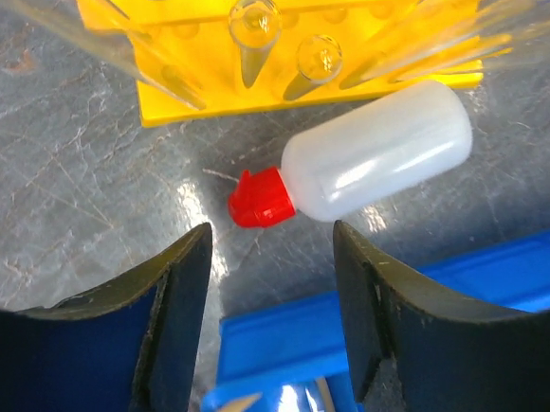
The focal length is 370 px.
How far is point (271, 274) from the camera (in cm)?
27.1
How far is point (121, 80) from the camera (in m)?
0.245
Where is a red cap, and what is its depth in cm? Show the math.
Pixel: (259, 203)
Edges: (245, 170), (269, 226)
Apparent size = √((269 - 245)² + (226 - 170)²) = 61 px
Real size ≈ 3.8 cm
Depth = focal length · real size / apparent size = 370 · 3.8 / 61 = 23.0 cm
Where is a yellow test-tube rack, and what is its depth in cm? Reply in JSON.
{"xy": [345, 7], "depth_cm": 17.1}
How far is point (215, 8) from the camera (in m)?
0.161
